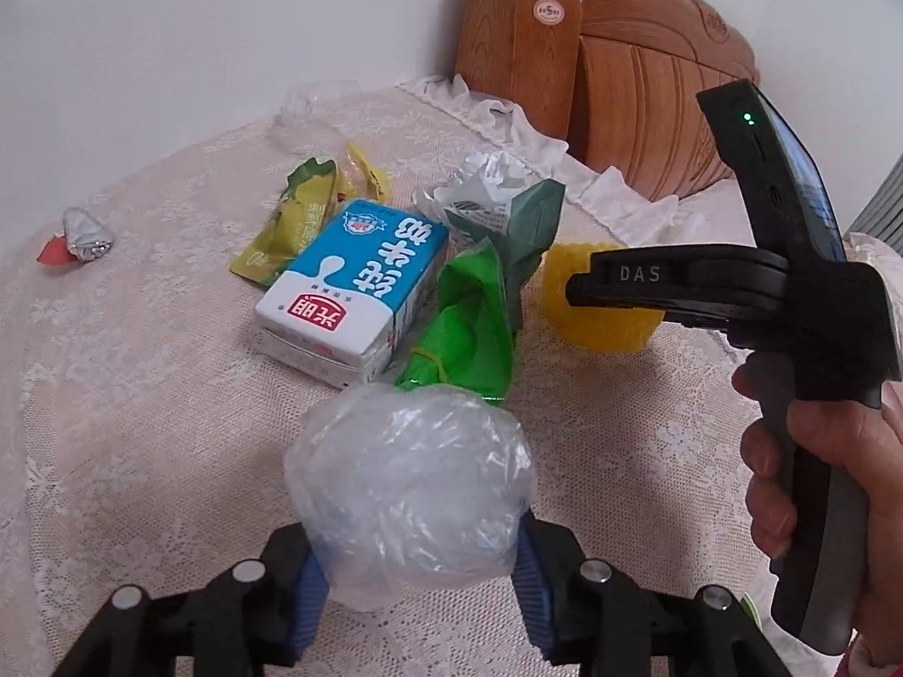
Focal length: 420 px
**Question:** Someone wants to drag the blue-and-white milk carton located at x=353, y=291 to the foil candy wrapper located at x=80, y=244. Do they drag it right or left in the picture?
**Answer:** left

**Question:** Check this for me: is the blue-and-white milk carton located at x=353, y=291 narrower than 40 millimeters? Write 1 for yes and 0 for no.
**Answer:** 0

